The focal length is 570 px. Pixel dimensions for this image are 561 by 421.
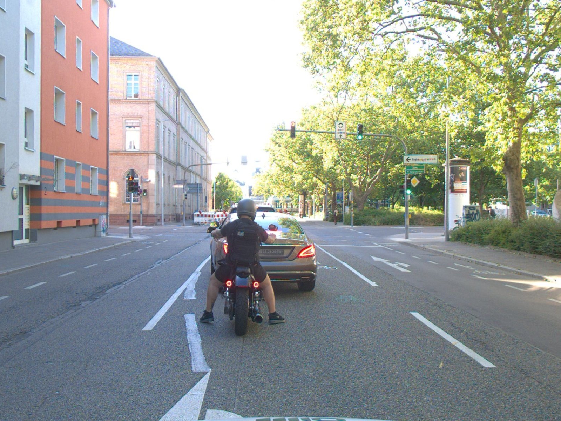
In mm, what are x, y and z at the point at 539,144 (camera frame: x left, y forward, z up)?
(-12062, 26558, 2931)

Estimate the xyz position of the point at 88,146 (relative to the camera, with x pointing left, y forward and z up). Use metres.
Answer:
(9.41, 27.62, 2.98)

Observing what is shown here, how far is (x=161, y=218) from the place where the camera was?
50764 millimetres

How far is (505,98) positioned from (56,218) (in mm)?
17753

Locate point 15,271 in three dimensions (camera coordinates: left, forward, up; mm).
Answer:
(6593, 13987, -1432)

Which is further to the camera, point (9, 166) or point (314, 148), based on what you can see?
point (314, 148)

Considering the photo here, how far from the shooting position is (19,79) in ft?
64.1

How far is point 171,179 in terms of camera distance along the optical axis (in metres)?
57.0

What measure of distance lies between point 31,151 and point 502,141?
58.3 ft

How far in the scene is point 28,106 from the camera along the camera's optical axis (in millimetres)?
20487

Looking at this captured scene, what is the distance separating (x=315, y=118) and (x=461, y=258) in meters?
34.5

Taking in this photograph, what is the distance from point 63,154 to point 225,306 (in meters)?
19.6

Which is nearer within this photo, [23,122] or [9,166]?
[9,166]

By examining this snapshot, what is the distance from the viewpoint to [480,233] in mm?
23308

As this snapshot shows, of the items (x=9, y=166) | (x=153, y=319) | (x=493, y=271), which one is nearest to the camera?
(x=153, y=319)

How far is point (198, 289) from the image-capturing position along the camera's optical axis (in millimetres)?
10753

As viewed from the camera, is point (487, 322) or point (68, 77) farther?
point (68, 77)

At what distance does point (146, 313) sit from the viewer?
8356mm

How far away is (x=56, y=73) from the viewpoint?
23106 mm

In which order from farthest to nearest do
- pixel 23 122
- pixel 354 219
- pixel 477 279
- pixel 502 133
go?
pixel 354 219 > pixel 502 133 > pixel 23 122 > pixel 477 279

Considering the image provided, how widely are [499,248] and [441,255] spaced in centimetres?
238

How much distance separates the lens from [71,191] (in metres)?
24.9

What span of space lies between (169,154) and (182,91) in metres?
7.94
